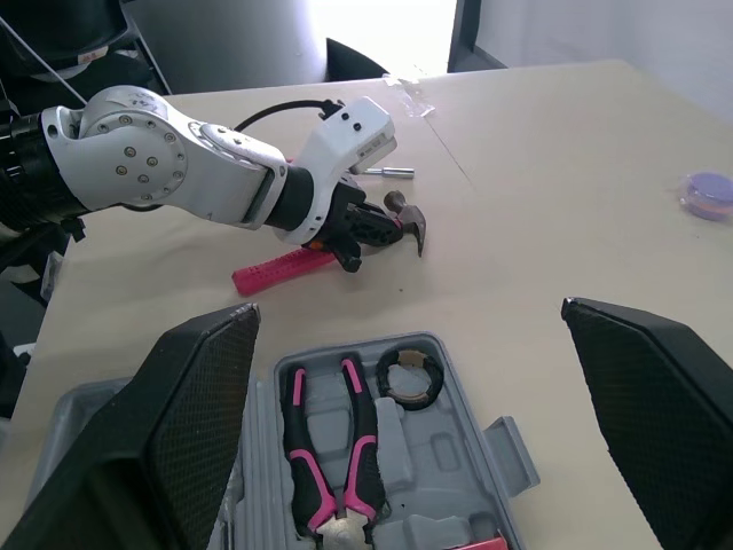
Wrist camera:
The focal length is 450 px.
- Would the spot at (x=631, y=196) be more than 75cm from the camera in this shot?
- no
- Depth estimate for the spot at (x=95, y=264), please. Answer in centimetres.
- 37.8cm
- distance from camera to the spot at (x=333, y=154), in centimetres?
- 30.4cm
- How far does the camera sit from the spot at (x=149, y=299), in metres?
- 0.350m
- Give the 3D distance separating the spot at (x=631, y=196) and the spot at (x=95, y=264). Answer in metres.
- 0.517m
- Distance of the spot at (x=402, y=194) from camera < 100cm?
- yes
